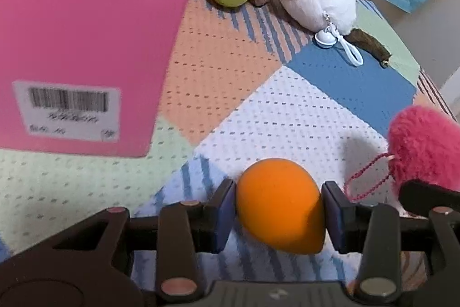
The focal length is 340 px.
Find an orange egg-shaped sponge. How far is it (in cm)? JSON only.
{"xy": [278, 197], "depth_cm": 13.6}
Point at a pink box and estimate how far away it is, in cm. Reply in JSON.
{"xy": [36, 57], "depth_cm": 10.5}
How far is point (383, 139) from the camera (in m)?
0.271
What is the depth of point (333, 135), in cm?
25.2
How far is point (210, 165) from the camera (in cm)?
19.3
